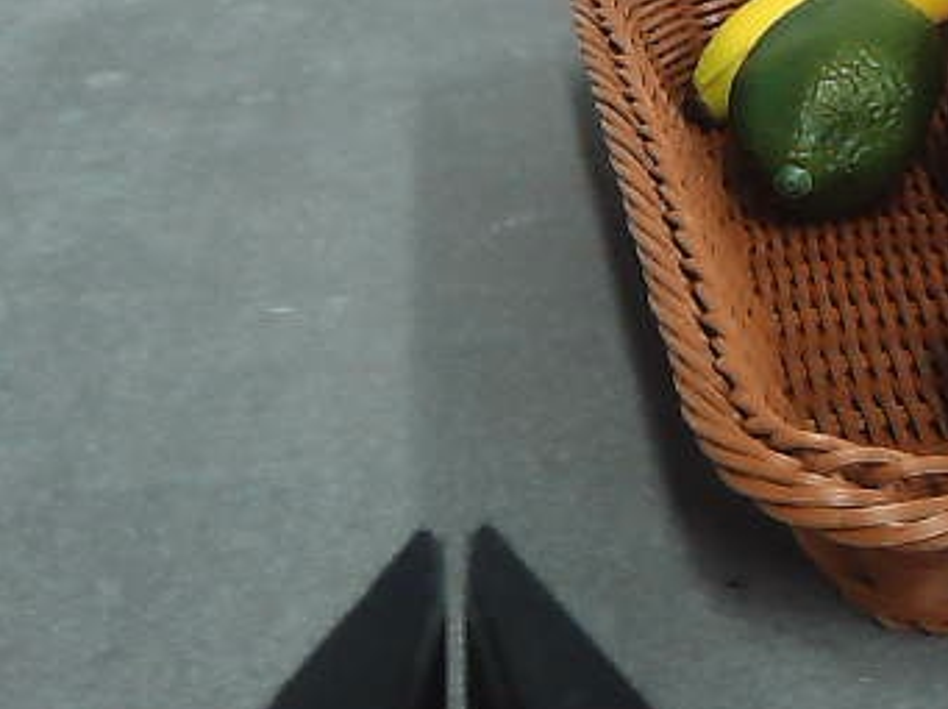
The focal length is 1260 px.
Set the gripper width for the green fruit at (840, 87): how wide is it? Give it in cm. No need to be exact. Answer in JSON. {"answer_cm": 5}
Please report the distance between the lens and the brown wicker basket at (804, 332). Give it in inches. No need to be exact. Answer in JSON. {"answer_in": 13}
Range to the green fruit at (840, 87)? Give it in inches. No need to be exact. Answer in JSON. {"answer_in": 13}
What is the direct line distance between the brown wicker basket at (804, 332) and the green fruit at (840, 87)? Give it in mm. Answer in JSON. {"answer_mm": 68}
